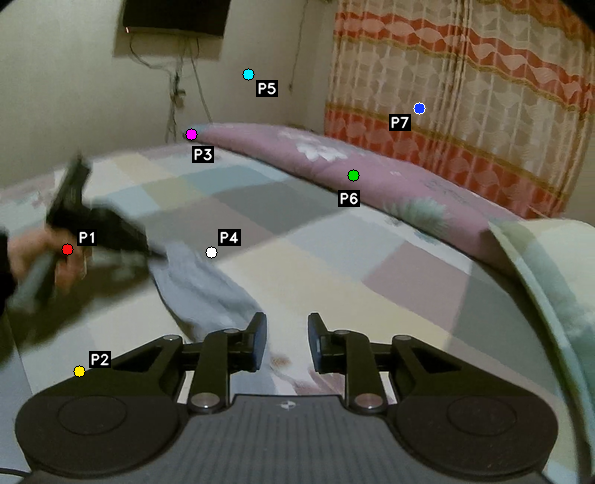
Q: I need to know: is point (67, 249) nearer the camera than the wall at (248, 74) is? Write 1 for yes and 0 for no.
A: 1
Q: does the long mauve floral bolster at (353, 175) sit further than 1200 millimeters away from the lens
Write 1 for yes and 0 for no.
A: 0
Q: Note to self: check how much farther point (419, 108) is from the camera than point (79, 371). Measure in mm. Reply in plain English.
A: Behind point (79, 371), at a greater camera distance, sits point (419, 108), by 1611 millimeters.
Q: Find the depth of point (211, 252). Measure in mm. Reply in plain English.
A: The image puts point (211, 252) at a depth of 452 millimeters.
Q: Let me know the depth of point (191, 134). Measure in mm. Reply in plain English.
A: Relative to the camera, point (191, 134) sits at a depth of 1146 millimeters.
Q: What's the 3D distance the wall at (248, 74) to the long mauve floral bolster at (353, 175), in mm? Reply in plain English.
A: Going straight from the wall at (248, 74) to the long mauve floral bolster at (353, 175) covers 1732 millimeters.
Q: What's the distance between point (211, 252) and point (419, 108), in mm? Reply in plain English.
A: Point (211, 252) and point (419, 108) are 2166 millimeters apart.
